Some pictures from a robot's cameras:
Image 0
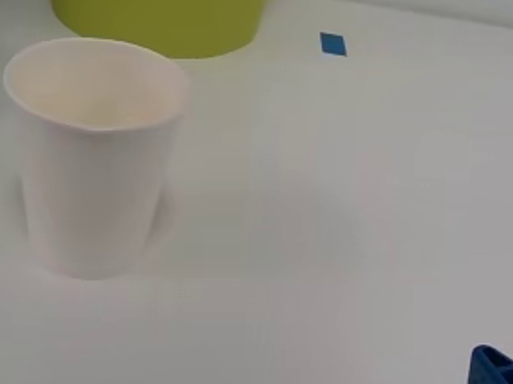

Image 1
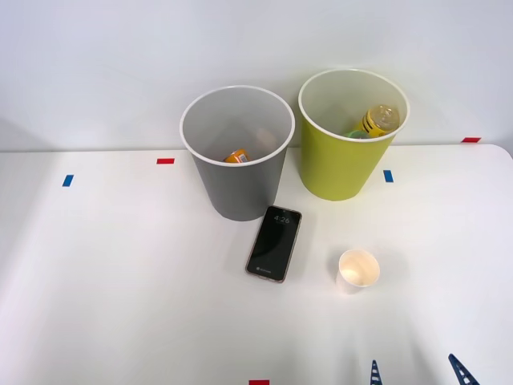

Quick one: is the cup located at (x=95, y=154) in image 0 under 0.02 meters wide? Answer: no
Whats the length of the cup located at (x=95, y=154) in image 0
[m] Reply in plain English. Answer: 0.100 meters end to end.
